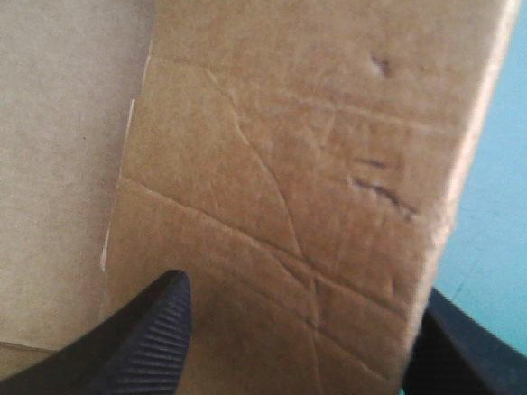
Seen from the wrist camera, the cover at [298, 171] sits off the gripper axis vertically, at 4 cm up.
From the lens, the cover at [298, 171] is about 10 cm away.
